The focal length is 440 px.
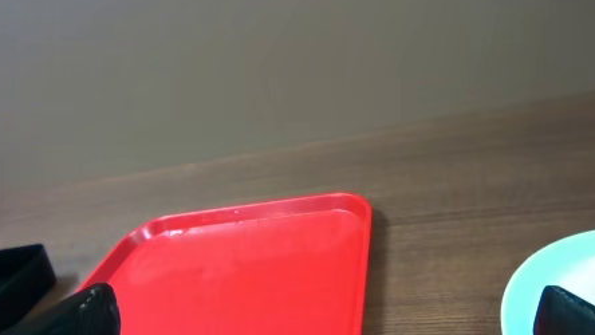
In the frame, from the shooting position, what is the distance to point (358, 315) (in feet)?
1.04

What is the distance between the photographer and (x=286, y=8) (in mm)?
565

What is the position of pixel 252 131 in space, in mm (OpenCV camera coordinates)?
(-67, -55, 673)

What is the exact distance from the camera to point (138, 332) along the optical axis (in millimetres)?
396

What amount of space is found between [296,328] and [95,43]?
1.723 feet

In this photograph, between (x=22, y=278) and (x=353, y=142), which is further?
(x=353, y=142)

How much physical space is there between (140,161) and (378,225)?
472 millimetres

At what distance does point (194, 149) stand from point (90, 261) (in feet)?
0.78

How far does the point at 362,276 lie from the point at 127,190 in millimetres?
464

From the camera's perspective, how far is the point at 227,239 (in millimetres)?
484

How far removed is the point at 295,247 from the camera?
43.4 cm

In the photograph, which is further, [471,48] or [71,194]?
[71,194]

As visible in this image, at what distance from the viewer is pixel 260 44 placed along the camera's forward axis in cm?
59.8

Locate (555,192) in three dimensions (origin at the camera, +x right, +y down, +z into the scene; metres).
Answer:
(0.240, 0.023, 0.388)

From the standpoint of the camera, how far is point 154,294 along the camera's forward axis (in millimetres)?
439

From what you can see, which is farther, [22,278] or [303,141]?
[303,141]

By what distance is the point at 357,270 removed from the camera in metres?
0.38

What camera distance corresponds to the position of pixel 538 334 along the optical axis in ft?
0.31

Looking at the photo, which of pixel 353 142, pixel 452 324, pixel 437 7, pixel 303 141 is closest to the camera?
pixel 452 324

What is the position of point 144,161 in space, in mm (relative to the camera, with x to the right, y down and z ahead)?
(-254, -11, 744)

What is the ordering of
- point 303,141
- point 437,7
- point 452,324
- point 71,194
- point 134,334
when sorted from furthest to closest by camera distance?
point 71,194 > point 303,141 > point 437,7 > point 134,334 > point 452,324

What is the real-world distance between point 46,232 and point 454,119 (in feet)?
1.95

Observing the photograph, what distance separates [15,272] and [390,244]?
17.03 inches
